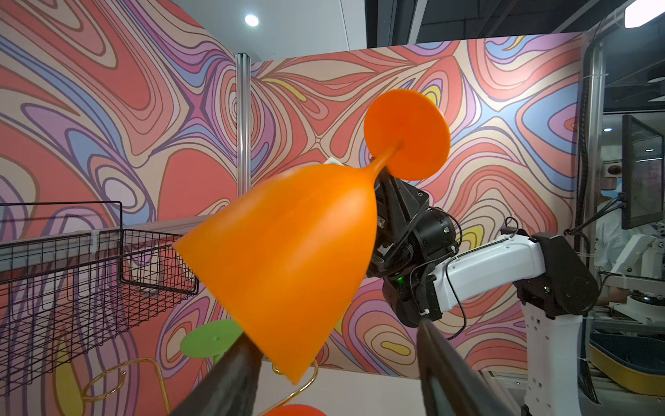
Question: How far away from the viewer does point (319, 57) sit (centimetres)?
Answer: around 74.7 cm

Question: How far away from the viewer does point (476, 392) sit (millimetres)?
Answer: around 61 mm

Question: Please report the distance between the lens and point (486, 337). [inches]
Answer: around 27.9 in

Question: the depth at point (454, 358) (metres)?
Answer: around 0.073 m

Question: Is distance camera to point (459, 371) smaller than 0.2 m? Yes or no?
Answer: yes

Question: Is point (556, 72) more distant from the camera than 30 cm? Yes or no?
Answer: yes

